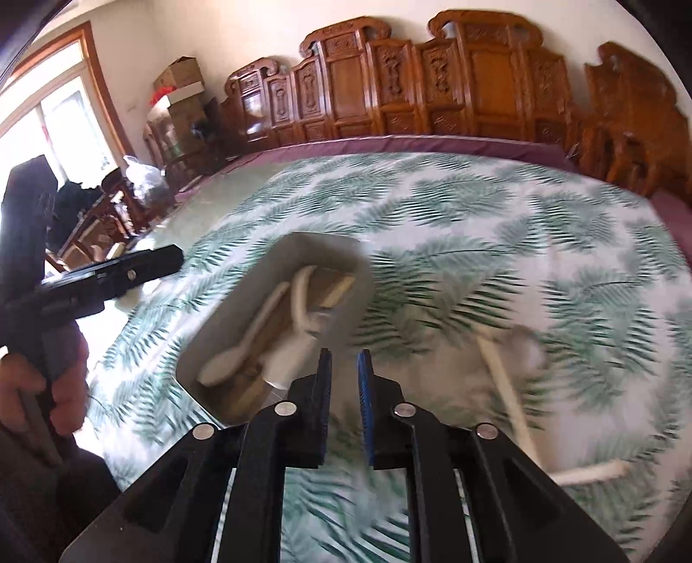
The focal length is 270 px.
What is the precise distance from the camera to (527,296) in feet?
0.75

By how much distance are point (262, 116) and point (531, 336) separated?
1.81 m

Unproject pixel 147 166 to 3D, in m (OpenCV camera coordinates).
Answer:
(-1.429, -0.913, 1.373)

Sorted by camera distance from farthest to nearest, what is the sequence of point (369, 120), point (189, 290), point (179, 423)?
1. point (369, 120)
2. point (189, 290)
3. point (179, 423)

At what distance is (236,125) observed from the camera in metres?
1.51

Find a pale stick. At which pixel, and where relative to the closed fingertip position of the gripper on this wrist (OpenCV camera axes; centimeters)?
[506,386], offset (12.7, 3.7, 4.4)

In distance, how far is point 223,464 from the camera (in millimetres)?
61

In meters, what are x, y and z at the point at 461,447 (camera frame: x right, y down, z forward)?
(0.034, 0.046, 0.063)

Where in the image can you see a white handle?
(593, 474)

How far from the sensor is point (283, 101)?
49.43 inches

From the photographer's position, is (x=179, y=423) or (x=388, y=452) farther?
(x=179, y=423)

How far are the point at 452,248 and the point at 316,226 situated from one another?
0.21 metres

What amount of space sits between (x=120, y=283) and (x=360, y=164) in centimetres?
56.4

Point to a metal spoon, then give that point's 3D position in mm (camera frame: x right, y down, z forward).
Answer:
[528,342], at (155, 42, 183)

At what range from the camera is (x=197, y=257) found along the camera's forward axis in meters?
0.45

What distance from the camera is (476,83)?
767 millimetres

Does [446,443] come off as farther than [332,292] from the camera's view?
No

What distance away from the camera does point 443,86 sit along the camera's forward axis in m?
0.85

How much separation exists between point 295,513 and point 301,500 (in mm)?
13

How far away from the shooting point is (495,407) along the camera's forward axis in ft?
0.56
